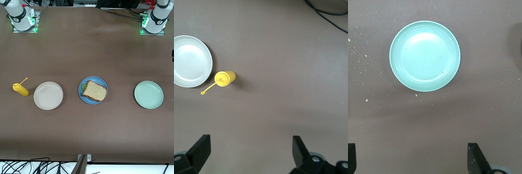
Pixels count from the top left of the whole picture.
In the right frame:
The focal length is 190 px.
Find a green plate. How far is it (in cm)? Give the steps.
Location: (425, 55)
Opposite edges: (389, 56), (460, 56)
Size in pixels = 460 - 389 = 71 px
Real size: about 20.0 cm
Distance = focal length * real size / size in pixels = 190 * 20.0 / 71 = 53.5 cm
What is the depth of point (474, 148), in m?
0.135
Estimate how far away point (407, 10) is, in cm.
52.8
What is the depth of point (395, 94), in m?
0.571
